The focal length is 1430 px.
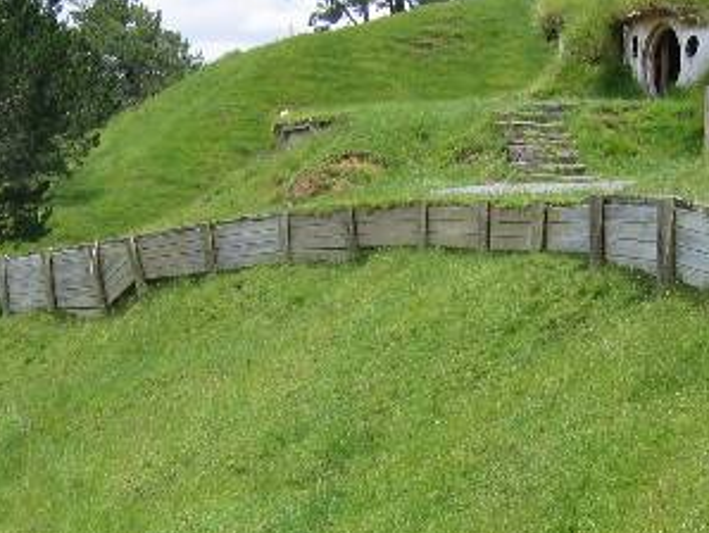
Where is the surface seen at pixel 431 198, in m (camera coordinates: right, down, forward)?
(1.32, -1.14, 24.51)

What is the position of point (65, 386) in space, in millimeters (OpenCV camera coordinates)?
(-4931, 2051, 24411)

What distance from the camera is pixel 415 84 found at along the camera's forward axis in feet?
176

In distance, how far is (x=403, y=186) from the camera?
102 feet

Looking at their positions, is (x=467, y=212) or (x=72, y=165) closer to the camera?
(x=467, y=212)

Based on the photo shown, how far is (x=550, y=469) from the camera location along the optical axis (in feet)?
44.6

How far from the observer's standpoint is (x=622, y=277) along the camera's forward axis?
18382 mm

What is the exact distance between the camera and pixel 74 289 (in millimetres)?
28147

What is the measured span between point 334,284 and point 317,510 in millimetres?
8369

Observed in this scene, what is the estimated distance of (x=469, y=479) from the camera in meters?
14.4

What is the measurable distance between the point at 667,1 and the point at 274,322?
1728 centimetres

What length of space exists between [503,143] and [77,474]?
16.0m

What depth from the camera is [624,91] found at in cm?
3783

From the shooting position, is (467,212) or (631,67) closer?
(467,212)

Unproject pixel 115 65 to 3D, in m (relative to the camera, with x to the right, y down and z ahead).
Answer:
(-12.23, -10.23, 74.49)

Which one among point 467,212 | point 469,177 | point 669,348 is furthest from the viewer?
point 469,177

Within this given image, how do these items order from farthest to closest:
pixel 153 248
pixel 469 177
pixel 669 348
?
pixel 469 177
pixel 153 248
pixel 669 348

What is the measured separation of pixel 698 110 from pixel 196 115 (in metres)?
25.2

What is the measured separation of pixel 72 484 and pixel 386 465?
5.88 metres

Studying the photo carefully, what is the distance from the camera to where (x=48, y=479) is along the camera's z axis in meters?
20.4

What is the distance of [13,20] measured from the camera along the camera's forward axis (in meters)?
37.4

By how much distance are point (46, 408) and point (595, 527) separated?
13.8m
